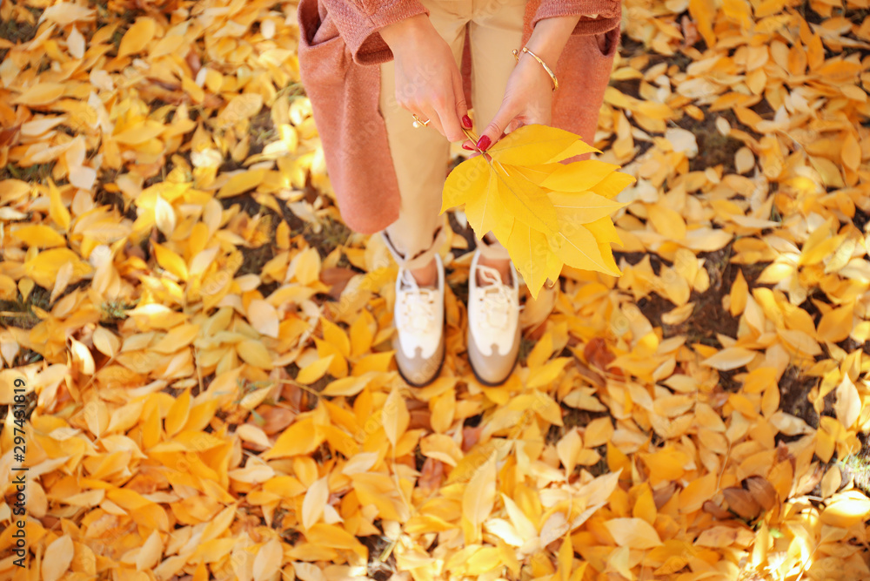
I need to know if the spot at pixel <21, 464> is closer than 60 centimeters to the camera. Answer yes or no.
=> no
